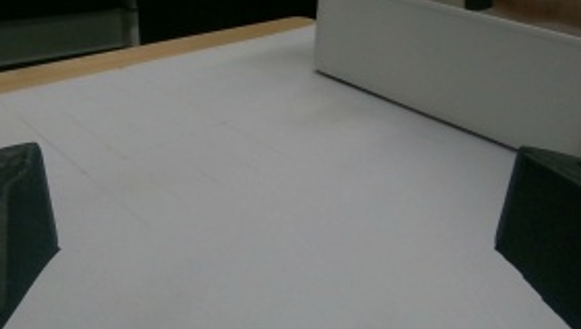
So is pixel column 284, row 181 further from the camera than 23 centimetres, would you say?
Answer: Yes.
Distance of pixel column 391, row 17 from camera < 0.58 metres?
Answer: Yes.
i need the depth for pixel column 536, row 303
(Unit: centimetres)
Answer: 23.7
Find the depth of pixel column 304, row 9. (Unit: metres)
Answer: 1.525
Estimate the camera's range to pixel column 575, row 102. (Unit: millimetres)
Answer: 340
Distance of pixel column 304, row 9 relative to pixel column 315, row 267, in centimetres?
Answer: 140.9
